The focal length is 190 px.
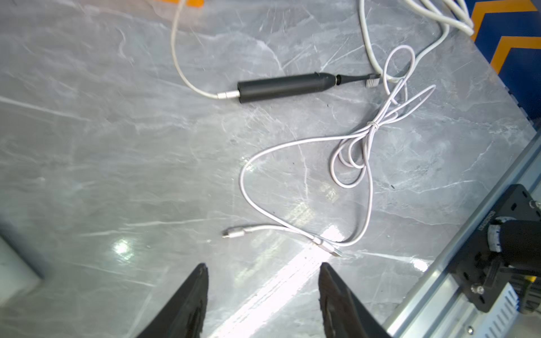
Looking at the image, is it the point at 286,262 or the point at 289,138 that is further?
the point at 289,138

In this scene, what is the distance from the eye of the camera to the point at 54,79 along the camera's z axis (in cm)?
20.9

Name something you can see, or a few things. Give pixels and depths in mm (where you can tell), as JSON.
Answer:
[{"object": "bright metal plug", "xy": [234, 233], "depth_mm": 213}, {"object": "white cable", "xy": [242, 182]}, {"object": "black toothbrush", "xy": [281, 86], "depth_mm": 242}]

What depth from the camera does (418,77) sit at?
31.9 centimetres

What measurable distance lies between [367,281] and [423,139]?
0.725 ft

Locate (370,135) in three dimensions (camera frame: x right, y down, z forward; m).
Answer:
(0.146, -0.040, 0.263)

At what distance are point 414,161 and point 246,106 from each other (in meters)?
0.26

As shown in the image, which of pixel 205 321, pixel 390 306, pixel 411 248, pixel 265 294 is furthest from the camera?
pixel 411 248

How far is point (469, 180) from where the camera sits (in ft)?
0.99

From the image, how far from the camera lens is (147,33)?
0.24 metres

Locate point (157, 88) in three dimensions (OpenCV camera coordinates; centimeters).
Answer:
(-12.9, -8.7, 23.0)

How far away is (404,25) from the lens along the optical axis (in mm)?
333

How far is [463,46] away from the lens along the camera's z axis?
14.00 inches

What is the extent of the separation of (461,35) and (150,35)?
537 mm

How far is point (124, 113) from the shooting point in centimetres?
21.7

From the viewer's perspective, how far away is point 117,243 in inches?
7.64

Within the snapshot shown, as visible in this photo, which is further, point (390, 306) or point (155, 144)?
point (390, 306)

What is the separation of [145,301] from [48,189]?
0.473 feet
